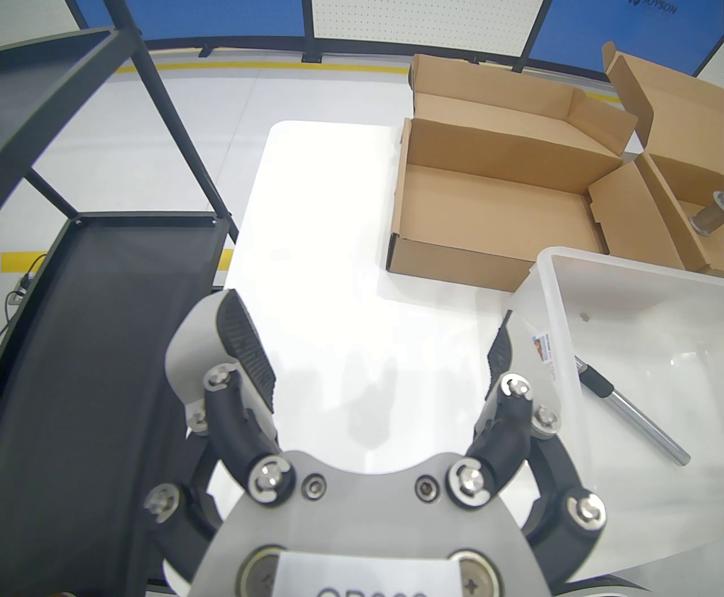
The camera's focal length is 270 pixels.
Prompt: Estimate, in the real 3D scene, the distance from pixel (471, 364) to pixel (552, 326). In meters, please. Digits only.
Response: 0.09

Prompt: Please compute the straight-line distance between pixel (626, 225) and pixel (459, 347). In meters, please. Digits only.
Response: 0.29

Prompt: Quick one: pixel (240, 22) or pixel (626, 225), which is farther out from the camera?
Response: pixel (240, 22)

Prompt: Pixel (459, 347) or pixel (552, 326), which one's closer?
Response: pixel (552, 326)

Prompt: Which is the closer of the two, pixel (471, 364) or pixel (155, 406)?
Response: pixel (471, 364)

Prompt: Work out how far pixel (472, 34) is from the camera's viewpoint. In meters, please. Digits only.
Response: 1.58

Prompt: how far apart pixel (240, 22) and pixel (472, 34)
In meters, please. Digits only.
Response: 1.48

